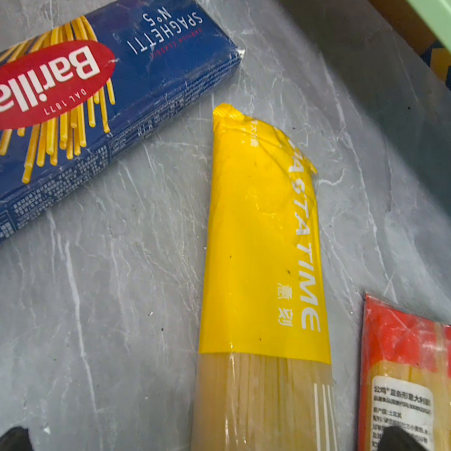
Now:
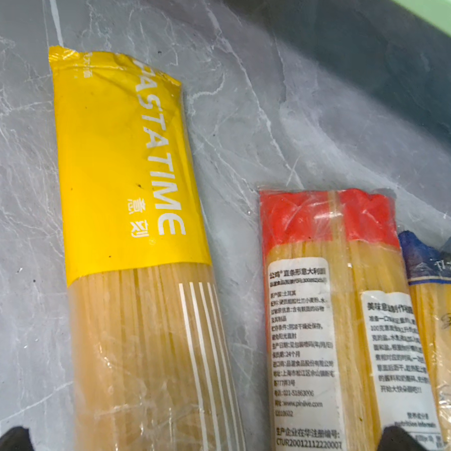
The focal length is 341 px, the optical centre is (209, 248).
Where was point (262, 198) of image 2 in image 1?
[369, 304]
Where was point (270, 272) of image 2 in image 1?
[375, 385]
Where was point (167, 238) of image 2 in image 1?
[307, 333]
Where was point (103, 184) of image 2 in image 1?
[258, 260]
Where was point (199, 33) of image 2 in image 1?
[327, 121]
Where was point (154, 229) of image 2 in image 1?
[298, 321]
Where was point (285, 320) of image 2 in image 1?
hidden
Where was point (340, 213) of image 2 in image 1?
[445, 348]
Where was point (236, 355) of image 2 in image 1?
out of view
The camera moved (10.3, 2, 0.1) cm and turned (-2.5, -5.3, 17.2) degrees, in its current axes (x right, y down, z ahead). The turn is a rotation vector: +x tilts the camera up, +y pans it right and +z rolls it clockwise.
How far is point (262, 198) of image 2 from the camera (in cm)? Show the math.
In image 1: (369, 304)
Lens distortion: small
Corrected for the turn = (369, 304) rotated by (2.5, 5.3, -17.2) degrees = (416, 235)
Shift in x = 416 - 262 = 154 px
Pixels from centre = 416 - 209 = 207 px
Depth = (focal length · move right - pixels from centre · move ahead) / shift = (341 · 10.3 - 207 · 0.1) / 154 = (3512.3 - 20.7) / 154 = 3491.6 / 154 = 22.7 cm
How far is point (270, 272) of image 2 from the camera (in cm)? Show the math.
In image 1: (375, 385)
Lens distortion: small, but non-square pixels can throw off triangulation
Depth ≈ 20.0 cm
